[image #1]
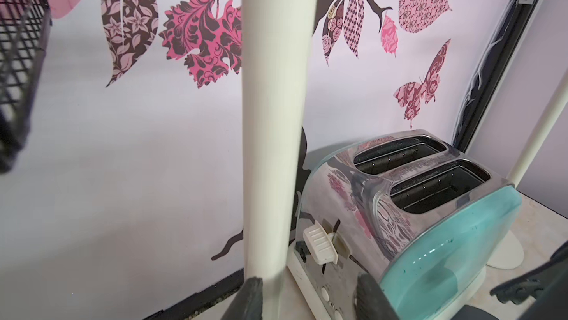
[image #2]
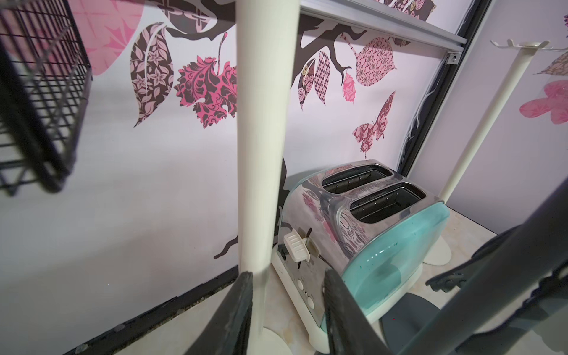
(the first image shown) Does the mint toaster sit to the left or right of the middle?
right
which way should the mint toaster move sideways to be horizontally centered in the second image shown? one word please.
left
